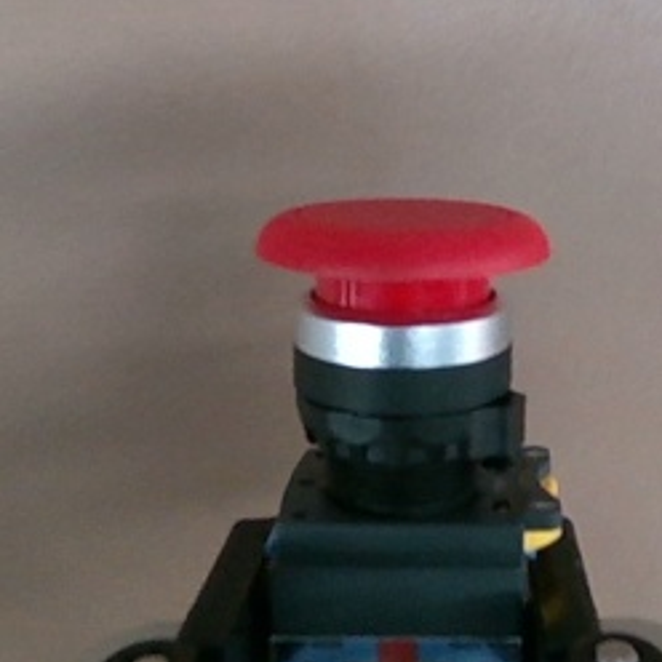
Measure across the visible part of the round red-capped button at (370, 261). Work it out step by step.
True size ≈ 3.5 cm
Edges: (270, 261), (540, 261)
Size in the image = 540 − 270 = 270 px
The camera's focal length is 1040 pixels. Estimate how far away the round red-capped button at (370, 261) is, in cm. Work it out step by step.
Depth = focal length × true size ÷ size in the image = 1040 × 3.5 ÷ 270 = 13.5 cm
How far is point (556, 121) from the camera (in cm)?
28.2
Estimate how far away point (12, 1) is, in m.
0.274
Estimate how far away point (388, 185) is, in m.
0.285
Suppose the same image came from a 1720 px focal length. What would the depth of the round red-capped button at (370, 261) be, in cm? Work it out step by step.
Depth = focal length × true size ÷ size in the image = 1720 × 3.5 ÷ 270 = 22.3 cm
